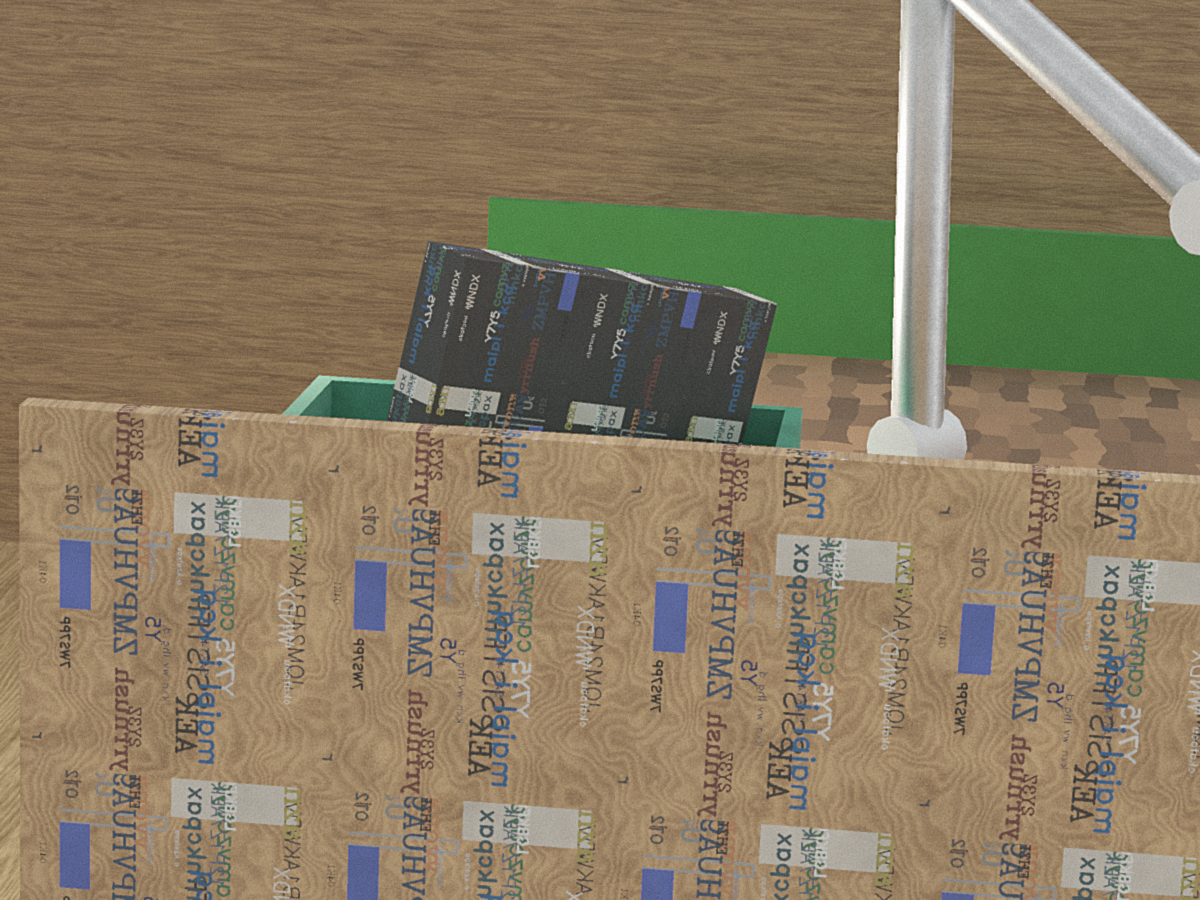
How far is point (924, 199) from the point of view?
2592 millimetres

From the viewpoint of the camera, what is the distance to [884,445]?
2640 millimetres

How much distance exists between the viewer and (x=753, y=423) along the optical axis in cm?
258.0

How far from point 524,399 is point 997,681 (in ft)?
2.081

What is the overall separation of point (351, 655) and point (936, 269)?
865 millimetres

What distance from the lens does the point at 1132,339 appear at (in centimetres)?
380.2

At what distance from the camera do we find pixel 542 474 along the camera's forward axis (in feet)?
6.111

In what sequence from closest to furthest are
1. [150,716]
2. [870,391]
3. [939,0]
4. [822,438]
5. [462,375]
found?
[150,716] → [462,375] → [939,0] → [822,438] → [870,391]

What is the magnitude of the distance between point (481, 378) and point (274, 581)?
50.2cm

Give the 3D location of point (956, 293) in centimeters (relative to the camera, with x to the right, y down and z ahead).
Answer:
(42.8, -18.8, 381.3)

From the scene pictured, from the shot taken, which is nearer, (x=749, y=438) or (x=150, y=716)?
(x=150, y=716)

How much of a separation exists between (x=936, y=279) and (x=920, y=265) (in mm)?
18

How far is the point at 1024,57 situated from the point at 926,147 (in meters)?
0.122

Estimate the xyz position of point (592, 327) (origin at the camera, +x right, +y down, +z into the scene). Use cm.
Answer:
(-0.6, -9.3, 241.8)

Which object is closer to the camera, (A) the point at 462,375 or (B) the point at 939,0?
(A) the point at 462,375

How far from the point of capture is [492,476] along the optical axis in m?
1.866

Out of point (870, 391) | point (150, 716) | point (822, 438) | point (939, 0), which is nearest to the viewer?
point (150, 716)

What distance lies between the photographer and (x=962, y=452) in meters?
2.653

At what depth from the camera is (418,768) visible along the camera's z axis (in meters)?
1.914

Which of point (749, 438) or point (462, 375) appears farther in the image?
point (749, 438)

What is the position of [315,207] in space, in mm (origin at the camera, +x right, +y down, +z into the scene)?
(-502, -428, 5612)

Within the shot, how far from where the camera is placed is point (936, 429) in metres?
2.635

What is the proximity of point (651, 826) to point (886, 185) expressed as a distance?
3632 millimetres
